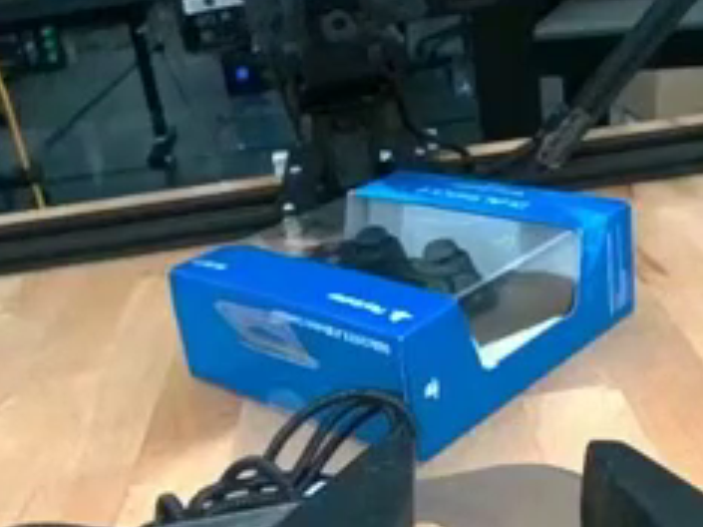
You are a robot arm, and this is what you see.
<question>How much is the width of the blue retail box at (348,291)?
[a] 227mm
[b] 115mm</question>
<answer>a</answer>
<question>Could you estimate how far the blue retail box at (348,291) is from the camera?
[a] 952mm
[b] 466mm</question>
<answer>b</answer>
